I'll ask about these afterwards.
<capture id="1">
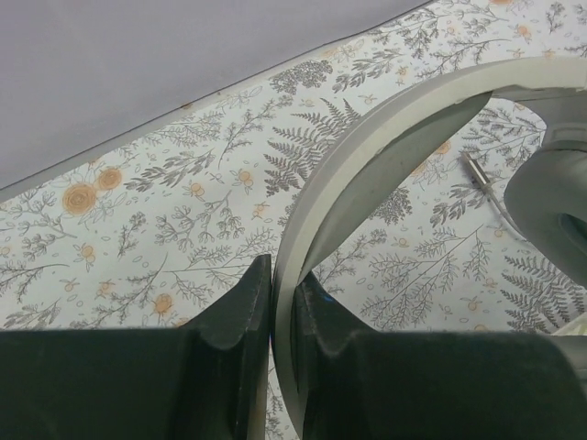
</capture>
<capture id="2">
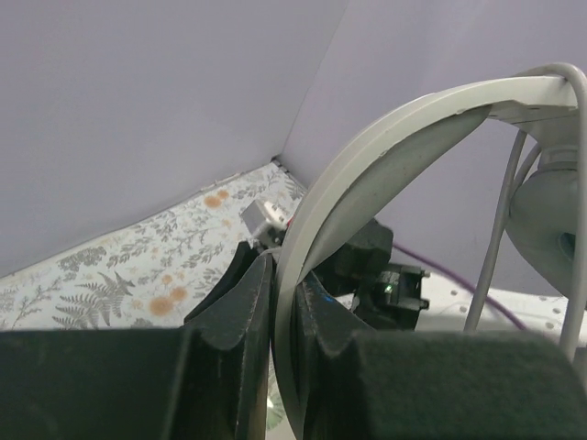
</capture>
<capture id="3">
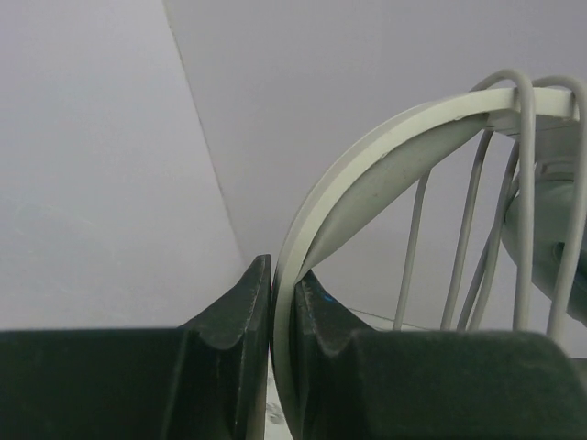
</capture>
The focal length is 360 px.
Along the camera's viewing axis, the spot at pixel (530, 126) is 11.8 cm out.
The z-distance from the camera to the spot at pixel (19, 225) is 24.6 cm.
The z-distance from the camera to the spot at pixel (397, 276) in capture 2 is 42.6 cm.
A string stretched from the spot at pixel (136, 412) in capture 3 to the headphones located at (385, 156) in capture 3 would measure 10.6 cm.
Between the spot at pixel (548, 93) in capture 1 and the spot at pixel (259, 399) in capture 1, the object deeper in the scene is the spot at pixel (548, 93) in capture 1.
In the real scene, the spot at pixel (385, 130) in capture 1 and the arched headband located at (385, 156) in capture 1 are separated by 1.1 cm, point to point.
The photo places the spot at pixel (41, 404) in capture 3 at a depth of 3.0 cm.
